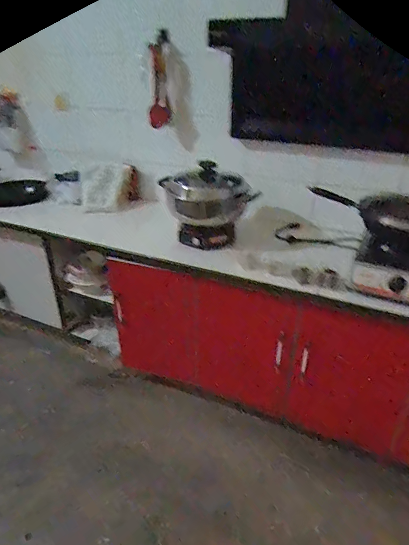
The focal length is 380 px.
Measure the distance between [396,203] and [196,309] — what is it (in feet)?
2.425

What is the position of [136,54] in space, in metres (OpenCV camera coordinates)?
(-0.255, -0.816, 1.403)

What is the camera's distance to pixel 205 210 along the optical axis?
1522 mm

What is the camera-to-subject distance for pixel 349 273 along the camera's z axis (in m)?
1.241

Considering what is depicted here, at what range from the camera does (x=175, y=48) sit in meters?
1.377

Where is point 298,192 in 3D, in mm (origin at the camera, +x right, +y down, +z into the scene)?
(388, -330, 1541)

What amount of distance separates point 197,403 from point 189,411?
0.112 ft

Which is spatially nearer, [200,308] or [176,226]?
[200,308]

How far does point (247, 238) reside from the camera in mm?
1596

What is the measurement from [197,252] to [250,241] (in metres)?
0.229

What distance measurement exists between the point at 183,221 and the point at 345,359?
804 millimetres

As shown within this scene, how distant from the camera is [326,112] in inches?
57.06

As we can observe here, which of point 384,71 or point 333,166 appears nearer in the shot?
point 384,71

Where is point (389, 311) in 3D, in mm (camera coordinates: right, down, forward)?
(595, 126, 1207)

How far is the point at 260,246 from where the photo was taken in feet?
5.242

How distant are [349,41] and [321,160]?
1.353 feet

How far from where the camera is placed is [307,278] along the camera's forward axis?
1.294m

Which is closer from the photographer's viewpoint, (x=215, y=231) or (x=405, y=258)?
(x=405, y=258)

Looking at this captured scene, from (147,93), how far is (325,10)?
2.339ft

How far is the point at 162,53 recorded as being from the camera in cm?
139.8

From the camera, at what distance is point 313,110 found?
4.784ft
